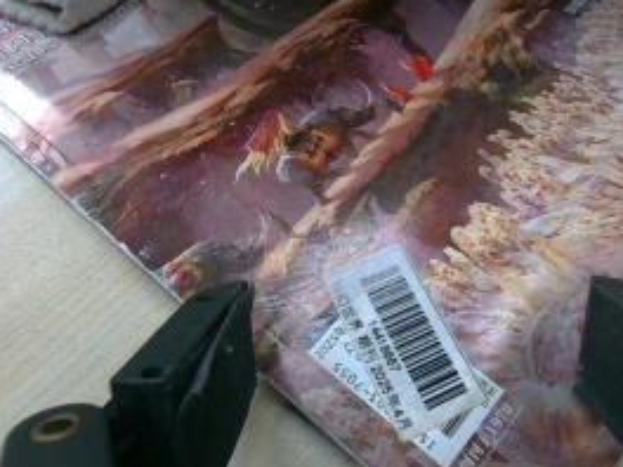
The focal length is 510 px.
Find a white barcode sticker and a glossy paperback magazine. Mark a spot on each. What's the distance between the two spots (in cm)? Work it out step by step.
White barcode sticker: pixel (409, 354), depth ≈ 10.8 cm
Glossy paperback magazine: pixel (414, 156), depth ≈ 13.1 cm
Gap across the image ≈ 4.7 cm
Depth gap = 13.1 - 10.8 = 2.3 cm
Straight-line distance = sqrt(gap across the image^2 + depth gap^2) = sqrt(4.7^2 + 2.3^2) = 5.2 cm
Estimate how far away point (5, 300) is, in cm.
11.9
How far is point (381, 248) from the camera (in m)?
0.119
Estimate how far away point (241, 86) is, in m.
0.142
